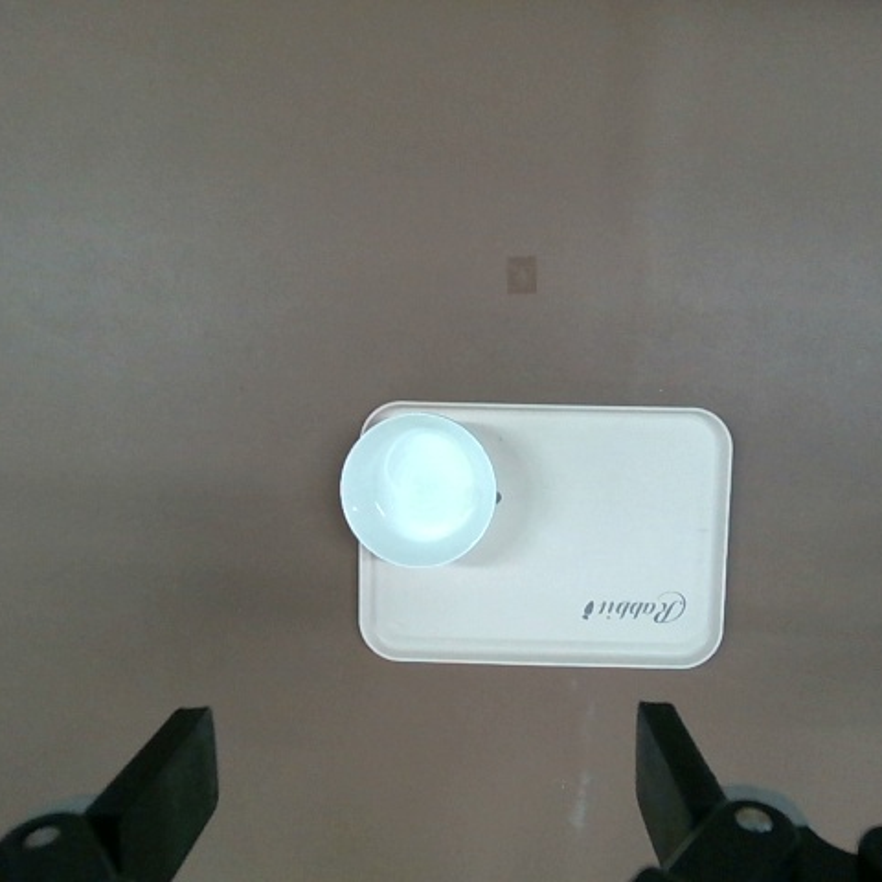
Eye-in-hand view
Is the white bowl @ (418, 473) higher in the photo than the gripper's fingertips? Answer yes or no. Yes.
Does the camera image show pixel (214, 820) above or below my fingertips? Pixel (214, 820) appears below the fingertips in the camera image.
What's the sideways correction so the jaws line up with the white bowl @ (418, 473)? 36 mm left to line up with the white bowl @ (418, 473).
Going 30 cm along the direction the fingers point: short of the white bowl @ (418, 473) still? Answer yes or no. yes
